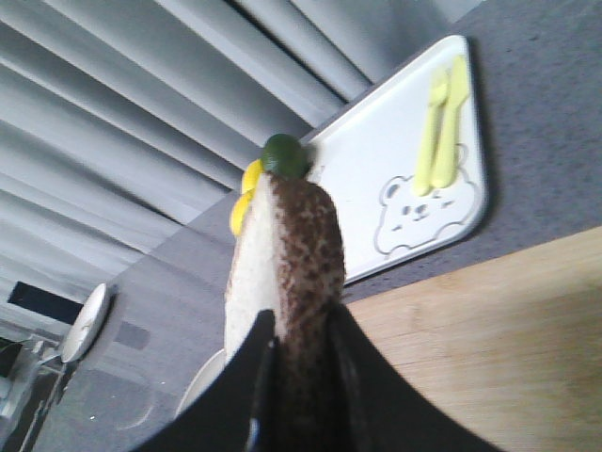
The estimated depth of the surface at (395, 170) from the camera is 19.1 inches.
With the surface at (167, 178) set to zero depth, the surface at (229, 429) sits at -32.7 inches.
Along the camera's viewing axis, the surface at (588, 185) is 12.0 inches out.
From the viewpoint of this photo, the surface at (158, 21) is 25.5 inches away.
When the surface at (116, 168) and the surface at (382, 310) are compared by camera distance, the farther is the surface at (116, 168).
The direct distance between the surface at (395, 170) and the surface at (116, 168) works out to 24.3 inches.
